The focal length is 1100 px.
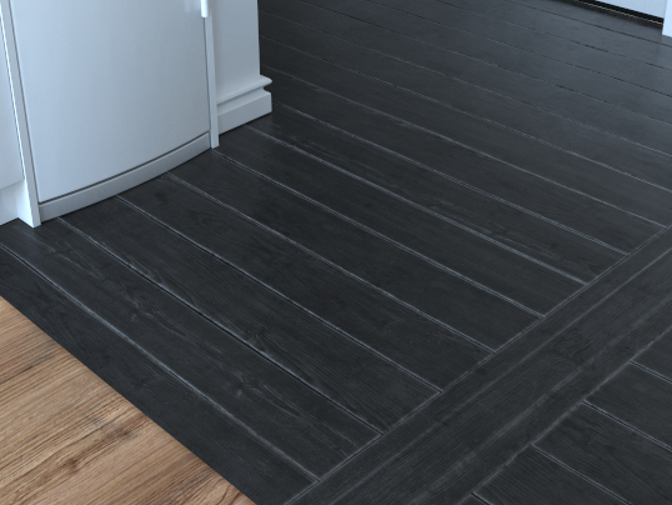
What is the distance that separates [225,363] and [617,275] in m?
0.94

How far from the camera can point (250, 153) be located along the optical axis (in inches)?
122

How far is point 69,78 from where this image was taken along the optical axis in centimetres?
264

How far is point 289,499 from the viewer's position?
6.60ft

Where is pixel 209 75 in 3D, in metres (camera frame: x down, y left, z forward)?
(-0.49, 0.35, 3.00)

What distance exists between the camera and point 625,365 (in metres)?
2.34

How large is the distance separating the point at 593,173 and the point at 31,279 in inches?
59.1

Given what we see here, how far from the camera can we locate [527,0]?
413 centimetres

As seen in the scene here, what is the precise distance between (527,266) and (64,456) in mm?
1722

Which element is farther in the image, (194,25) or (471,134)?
(471,134)

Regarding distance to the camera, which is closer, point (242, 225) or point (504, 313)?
point (504, 313)

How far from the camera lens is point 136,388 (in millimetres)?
2250

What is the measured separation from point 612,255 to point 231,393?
1.00m

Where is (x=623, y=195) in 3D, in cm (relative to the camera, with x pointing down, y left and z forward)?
(-15, -74, 291)

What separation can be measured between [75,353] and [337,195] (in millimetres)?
874

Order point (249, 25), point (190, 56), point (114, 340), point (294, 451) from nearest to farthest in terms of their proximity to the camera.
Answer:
1. point (294, 451)
2. point (114, 340)
3. point (190, 56)
4. point (249, 25)

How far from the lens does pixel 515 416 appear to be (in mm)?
2192

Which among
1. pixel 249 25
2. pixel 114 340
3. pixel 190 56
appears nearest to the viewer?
pixel 114 340

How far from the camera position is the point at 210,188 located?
294 centimetres

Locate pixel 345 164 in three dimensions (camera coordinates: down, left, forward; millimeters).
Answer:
(-244, -25, 3047)

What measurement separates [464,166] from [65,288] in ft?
3.75

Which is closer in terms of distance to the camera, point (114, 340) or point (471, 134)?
point (114, 340)

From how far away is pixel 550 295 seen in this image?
8.33ft
